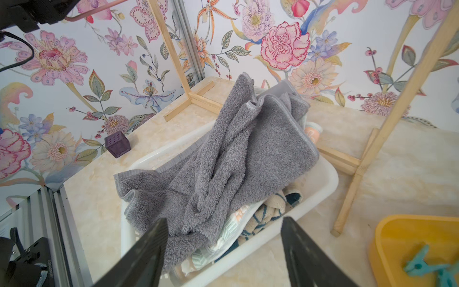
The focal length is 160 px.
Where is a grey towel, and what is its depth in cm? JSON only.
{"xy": [255, 151], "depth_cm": 27.5}
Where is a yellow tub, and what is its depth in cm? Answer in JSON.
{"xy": [404, 232], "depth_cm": 24.9}
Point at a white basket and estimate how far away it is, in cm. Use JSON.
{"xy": [321, 177], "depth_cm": 27.0}
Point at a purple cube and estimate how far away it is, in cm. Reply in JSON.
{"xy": [117, 144], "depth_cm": 53.6}
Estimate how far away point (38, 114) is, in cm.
48.7
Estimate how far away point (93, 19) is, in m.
0.503
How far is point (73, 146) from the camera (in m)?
0.576
